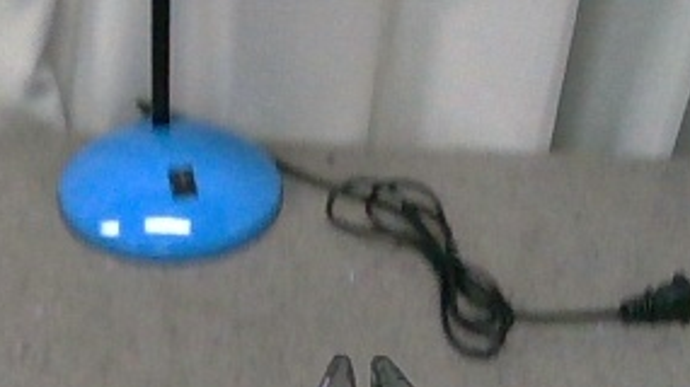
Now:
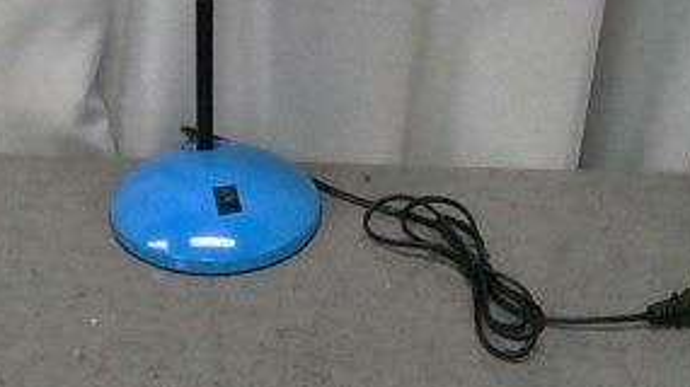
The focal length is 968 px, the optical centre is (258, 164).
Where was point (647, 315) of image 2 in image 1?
[620, 310]
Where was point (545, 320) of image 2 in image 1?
[515, 315]
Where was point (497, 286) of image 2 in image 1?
[465, 278]
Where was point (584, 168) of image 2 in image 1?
[556, 152]
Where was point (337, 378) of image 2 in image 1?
[296, 376]
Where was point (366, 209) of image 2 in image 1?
[330, 192]
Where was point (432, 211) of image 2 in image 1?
[398, 196]
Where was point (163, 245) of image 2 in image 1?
[114, 228]
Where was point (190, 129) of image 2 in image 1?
[145, 105]
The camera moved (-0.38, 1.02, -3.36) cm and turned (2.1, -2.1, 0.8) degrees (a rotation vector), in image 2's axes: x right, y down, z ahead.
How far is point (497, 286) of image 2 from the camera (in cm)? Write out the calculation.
In image 1: (465, 278)
Lens distortion: small
With the camera's turn undone = (465, 278) rotated by (-2.1, 2.1, -0.8) degrees = (505, 312)
Shift in y = 312 - 286 = 26 px
Pixels from centre = 312 - 164 = 148 px
Depth = (focal length * move down - pixels from centre * move ahead) / shift = (968 * 1.02 - 148 * (-3.36)) / 26 = (987.36 - (-497.28)) / 26 = 1484.64 / 26 = 57.1 cm
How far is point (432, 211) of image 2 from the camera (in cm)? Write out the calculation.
In image 1: (398, 196)
Lens distortion: small
With the camera's turn undone = (398, 196) rotated by (-2.1, 2.1, -0.8) degrees = (435, 230)
Shift in y = 230 - 211 = 19 px
Pixels from centre = 230 - 164 = 66 px
Depth = (focal length * move down - pixels from centre * move ahead) / shift = (968 * 1.02 - 66 * (-3.36)) / 19 = (987.36 - (-221.76)) / 19 = 1209.12 / 19 = 63.6 cm
